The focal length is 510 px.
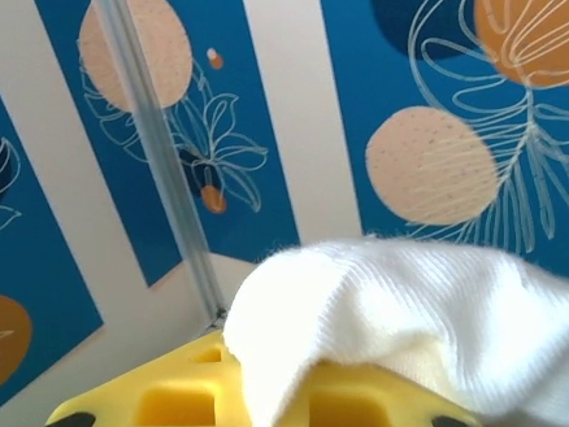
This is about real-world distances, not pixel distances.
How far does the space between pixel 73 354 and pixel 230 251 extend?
338 millimetres

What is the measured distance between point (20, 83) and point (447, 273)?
2.651 ft

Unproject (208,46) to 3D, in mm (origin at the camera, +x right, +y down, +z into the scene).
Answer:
(-120, -264, 780)

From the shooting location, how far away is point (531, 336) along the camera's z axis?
7.9cm

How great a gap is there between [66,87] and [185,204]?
32.3 cm

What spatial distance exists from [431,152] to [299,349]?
62.0 cm

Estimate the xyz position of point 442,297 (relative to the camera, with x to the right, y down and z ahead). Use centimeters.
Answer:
(2.3, 1.2, 7.7)

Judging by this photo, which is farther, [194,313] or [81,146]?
[194,313]

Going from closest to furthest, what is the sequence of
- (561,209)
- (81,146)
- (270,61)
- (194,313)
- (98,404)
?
(98,404) < (561,209) < (270,61) < (81,146) < (194,313)

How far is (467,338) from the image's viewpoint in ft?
0.254

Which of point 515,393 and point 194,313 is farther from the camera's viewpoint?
point 194,313

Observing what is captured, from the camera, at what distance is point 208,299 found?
3.652ft

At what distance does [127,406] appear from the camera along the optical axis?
0.066 m

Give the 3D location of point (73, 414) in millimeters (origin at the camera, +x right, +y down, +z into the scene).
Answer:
(-26, 25, 64)

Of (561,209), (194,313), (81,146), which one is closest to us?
(561,209)

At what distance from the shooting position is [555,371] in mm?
81

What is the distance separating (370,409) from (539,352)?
0.027m

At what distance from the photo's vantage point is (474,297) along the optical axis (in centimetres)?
8.0

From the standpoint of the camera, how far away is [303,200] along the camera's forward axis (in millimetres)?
828

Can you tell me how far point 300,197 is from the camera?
2.718 ft

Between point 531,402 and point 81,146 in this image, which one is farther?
point 81,146

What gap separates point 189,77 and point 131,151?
184 millimetres

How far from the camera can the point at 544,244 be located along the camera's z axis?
2.071 ft
